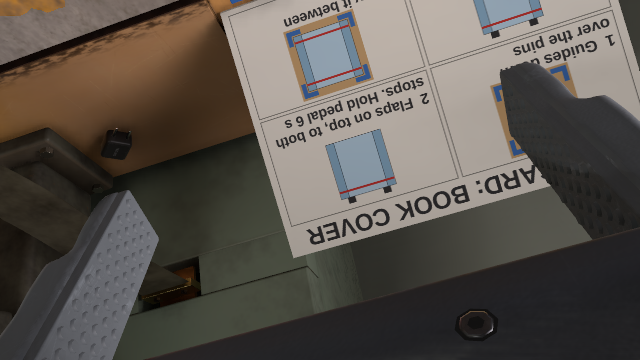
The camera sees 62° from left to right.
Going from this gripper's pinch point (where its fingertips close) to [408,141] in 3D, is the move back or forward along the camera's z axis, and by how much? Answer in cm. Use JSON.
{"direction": "forward", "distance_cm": 44.4}

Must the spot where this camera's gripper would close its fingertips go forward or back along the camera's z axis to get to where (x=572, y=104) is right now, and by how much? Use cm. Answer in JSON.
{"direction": "back", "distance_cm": 4.1}

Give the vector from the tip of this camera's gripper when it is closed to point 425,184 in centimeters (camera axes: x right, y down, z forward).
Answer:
(12.1, 1.1, 44.3)

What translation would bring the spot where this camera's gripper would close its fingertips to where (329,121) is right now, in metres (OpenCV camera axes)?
(0.012, -0.062, 0.455)

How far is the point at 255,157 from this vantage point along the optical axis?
84.0cm

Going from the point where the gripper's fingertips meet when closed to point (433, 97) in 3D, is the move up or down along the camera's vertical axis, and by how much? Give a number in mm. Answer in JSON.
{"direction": "up", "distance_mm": 87}

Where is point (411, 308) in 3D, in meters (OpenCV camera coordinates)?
(0.011, 0.016, 0.065)

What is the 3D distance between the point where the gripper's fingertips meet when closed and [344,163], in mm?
456

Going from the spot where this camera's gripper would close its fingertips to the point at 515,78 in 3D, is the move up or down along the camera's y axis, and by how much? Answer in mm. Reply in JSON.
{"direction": "up", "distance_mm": 21}

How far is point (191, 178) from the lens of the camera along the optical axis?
854 millimetres

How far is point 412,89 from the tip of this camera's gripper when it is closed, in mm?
464

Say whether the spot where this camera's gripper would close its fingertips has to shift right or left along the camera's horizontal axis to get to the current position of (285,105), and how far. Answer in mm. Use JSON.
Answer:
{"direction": "left", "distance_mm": 39}

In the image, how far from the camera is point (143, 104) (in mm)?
735

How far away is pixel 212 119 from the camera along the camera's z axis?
2.593ft

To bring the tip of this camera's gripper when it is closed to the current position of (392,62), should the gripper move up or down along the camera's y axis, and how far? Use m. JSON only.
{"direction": "up", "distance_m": 0.127}

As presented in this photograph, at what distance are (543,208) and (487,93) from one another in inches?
36.89

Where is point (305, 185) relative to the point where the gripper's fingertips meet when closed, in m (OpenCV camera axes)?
(-0.016, 0.012, 0.462)

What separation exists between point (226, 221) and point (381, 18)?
1.251 feet

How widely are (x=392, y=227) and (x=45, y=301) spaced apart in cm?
50.9

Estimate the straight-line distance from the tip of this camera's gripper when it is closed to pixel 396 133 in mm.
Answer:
457
